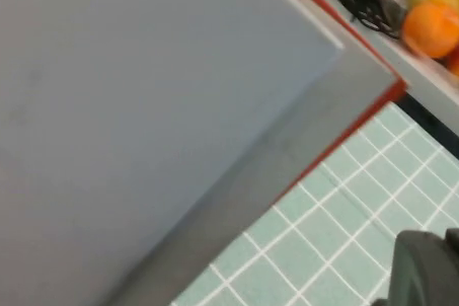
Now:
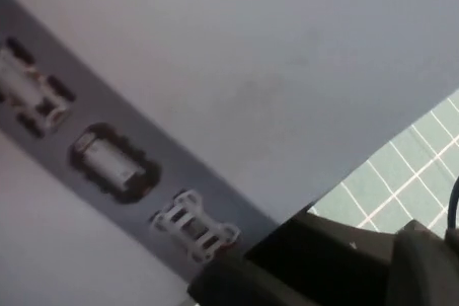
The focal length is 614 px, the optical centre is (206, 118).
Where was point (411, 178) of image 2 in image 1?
[345, 247]
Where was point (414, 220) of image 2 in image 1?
[352, 292]
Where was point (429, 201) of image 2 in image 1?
[366, 269]
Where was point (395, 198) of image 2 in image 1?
[329, 269]
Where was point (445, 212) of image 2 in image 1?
[385, 280]
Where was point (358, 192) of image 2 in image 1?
[286, 267]
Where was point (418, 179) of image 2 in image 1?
[353, 247]
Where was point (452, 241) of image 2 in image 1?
on the gripper
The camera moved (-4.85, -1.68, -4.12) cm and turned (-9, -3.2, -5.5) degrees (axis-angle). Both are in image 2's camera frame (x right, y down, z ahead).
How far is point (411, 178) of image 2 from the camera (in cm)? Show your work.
Same point in image 1: (345, 247)
Lens distortion: small
Without the rotation = (345, 247) rotated by (9, 3.2, 5.5) degrees = (370, 164)
Shift in x = 370 - 411 = -41 px
Pixels from centre = 370 - 206 = 164 px
Depth = (focal length · move right - pixels from centre · move ahead) / shift = (614 · (-4.85) - 164 · (-4.12)) / (-41) = (-2977.9 - (-675.68)) / (-41) = -2302.22 / (-41) = 56.2 cm
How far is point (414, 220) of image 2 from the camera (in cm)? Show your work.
Same point in image 1: (352, 292)
Lens distortion: small
Without the rotation = (352, 292) rotated by (9, 3.2, 5.5) degrees = (371, 208)
Shift in x = 371 - 414 = -43 px
Pixels from centre = 371 - 206 = 165 px
Depth = (focal length · move right - pixels from centre · move ahead) / shift = (614 · (-4.85) - 165 · (-4.12)) / (-43) = (-2977.9 - (-679.8)) / (-43) = -2298.1 / (-43) = 53.4 cm
